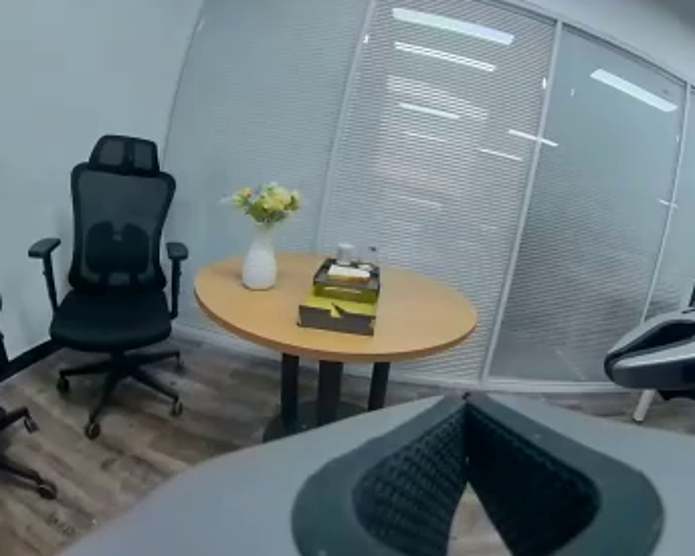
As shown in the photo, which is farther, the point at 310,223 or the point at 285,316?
the point at 310,223

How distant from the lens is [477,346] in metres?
1.749

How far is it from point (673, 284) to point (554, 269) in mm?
1038

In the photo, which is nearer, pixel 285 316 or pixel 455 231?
pixel 285 316

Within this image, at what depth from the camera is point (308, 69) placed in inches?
61.10

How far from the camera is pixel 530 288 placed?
158.3 centimetres

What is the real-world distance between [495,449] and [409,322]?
0.827 metres

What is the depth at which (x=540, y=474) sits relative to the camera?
6.2 cm

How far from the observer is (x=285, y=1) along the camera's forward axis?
1480 millimetres

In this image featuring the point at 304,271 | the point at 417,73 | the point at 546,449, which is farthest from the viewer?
the point at 417,73

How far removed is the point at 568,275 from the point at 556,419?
190.3 cm

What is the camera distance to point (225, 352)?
2.013 m

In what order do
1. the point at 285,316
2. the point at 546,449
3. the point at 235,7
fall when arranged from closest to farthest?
the point at 546,449 < the point at 285,316 < the point at 235,7

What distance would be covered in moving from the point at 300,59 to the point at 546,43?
145.7cm

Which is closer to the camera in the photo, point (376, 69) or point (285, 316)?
point (285, 316)

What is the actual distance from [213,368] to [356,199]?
1.279 meters

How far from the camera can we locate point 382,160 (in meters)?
1.586

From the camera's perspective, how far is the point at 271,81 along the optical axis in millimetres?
1616

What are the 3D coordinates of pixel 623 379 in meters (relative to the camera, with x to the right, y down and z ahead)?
(0.209, 0.092, 0.174)

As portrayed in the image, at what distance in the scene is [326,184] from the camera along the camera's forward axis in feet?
5.531

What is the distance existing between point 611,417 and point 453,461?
2.224m

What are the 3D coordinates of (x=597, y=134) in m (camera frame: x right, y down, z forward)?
(1.415, -0.844, 1.248)

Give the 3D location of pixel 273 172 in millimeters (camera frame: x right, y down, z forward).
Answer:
(-438, -580, 1739)
